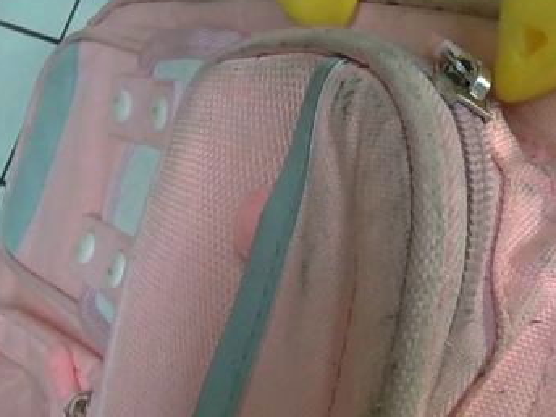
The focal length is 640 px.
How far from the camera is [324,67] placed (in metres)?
0.114

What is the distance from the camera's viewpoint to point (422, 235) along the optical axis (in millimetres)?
81

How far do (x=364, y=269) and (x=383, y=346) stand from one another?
0.048ft

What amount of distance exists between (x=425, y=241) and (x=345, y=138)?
28mm

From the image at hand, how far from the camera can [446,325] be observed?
0.080 m

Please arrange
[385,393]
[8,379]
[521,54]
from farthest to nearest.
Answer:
[8,379]
[521,54]
[385,393]

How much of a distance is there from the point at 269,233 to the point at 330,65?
0.101ft

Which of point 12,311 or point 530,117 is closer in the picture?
point 530,117

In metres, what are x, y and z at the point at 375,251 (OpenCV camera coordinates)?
(0.014, 0.006, 0.088)

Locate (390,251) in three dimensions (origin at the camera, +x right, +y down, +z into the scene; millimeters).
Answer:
(15, 6, 86)

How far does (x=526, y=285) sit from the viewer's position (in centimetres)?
9.0

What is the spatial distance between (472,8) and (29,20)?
41.2 centimetres

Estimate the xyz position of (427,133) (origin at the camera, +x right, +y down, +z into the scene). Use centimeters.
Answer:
(2.1, -1.0, 8.9)

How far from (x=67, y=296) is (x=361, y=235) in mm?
209

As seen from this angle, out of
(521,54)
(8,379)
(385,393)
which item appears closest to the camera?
(385,393)

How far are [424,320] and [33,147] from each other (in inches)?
11.46

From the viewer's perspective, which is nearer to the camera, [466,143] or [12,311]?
[466,143]

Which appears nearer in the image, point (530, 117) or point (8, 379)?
point (530, 117)

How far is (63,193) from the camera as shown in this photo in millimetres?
308

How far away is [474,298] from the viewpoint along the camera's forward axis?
0.088 m

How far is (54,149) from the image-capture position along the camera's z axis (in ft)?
1.060

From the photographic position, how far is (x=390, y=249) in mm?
86

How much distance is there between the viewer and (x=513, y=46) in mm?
102
